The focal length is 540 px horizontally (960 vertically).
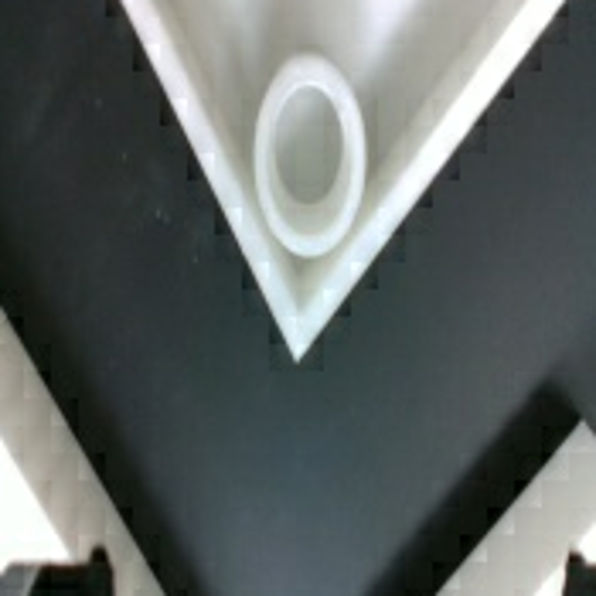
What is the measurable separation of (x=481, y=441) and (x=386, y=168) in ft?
0.24

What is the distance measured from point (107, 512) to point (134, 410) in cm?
2.2

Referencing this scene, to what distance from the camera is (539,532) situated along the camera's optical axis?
7.24 inches

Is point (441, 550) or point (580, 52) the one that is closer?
point (580, 52)

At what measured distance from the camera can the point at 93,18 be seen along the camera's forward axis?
0.17 metres

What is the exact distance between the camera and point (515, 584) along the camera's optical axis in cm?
18.2

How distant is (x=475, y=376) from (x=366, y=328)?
0.137ft

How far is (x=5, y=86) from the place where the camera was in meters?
0.17

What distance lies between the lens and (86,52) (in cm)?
17.4

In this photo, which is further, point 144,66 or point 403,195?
point 144,66

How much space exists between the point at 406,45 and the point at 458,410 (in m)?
0.08

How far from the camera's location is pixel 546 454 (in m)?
0.20

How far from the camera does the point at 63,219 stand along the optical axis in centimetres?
18.1

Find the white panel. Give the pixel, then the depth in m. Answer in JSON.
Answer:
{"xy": [308, 22], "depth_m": 0.172}

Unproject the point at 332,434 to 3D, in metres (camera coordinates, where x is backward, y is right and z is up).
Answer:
(-0.197, 0.013, -0.028)

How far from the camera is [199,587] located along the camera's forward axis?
0.671 feet

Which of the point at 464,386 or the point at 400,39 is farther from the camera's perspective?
the point at 464,386

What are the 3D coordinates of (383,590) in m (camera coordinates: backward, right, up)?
(-0.208, 0.033, -0.064)
